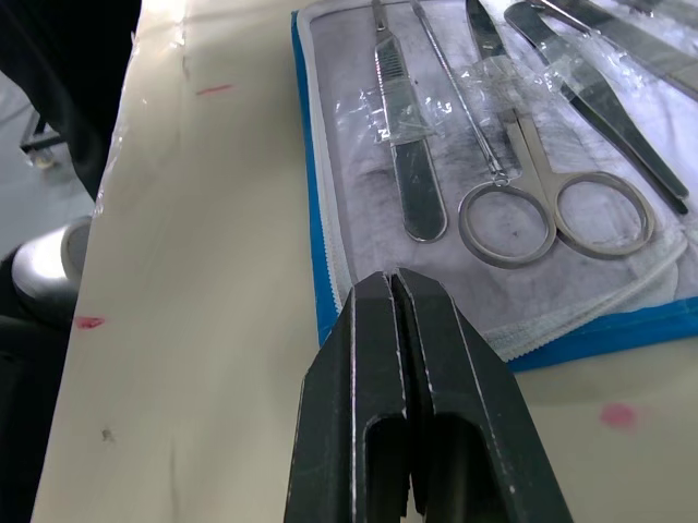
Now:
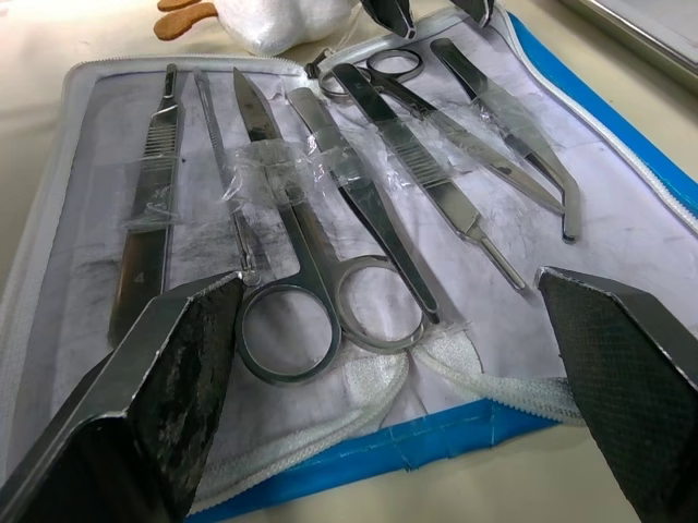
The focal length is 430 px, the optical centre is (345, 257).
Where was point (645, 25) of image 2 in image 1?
out of view
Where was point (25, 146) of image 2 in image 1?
[271, 85]
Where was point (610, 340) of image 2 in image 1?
on the gripper
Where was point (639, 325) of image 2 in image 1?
on the gripper
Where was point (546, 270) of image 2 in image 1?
out of view
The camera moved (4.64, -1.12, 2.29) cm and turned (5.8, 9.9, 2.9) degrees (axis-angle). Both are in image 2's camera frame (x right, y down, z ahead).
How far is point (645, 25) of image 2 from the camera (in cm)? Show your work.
Same point in image 1: out of view, so can't triangulate
Depth by eye ≈ 17.1 cm
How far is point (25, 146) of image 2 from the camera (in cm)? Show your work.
Same point in image 1: (271, 85)
Lens distortion: small
Without the rotation = (271, 85) rotated by (-5.8, -9.9, -2.9) degrees = (188, 133)
Disparity in x = 188 - 25 = 163 px
Pixels from centre = 188 - 345 = -157 px
Depth = (focal length · move right - pixels from centre · move ahead) / disparity = (430 · 4.64 - (-157) · 2.29) / 163 = (1995.2 - (-359.53)) / 163 = 2354.73 / 163 = 14.4 cm
